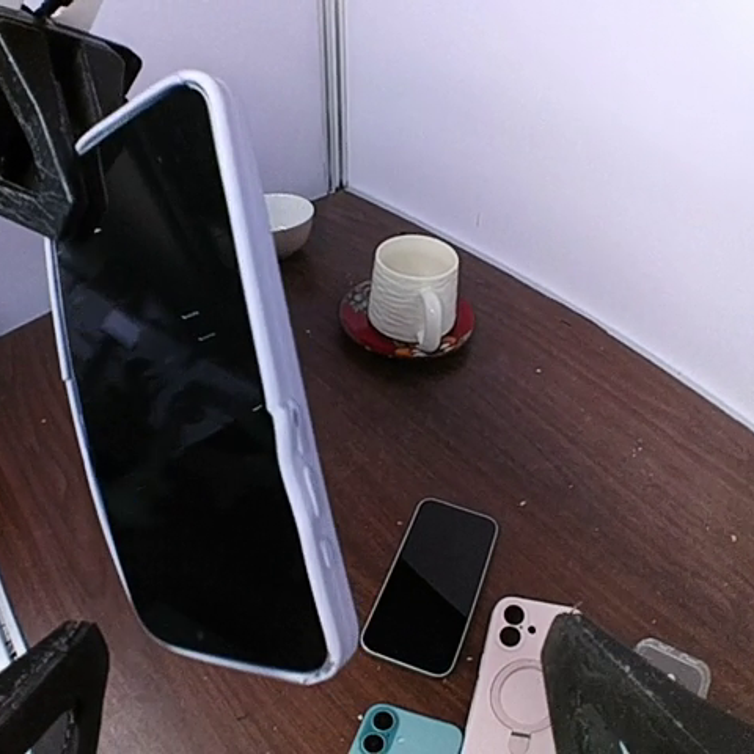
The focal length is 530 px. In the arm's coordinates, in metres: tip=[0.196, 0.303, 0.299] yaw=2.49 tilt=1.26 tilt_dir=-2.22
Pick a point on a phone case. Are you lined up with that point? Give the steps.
Phone case: pixel (415, 734)
Going straight down, the gripper lands at: (328, 680)
Gap right in the image: about 0.050 m
Gap up in the image: about 0.029 m (measured parallel to the ground, though from here the point appears below the landing spot)
Image right, in the arm's axes = (cos(yaw), sin(yaw)) = (cos(2.49), sin(2.49)) = (-0.795, 0.606)
Image up, in the arm's axes = (-sin(yaw), cos(yaw)) = (-0.606, -0.795)
Move = gap right * image right + gap up * image up = 0.050 * (-0.795, 0.606) + 0.029 * (-0.606, -0.795) = (-0.057, 0.007) m
New position = tip + move = (0.196, 0.303) + (-0.057, 0.007) = (0.139, 0.310) m
Distance to move = sqrt((-0.057)^2 + 0.007^2) = 0.057 m
Lined up (within 0.02 m)? 0.057 >= 0.02, so no
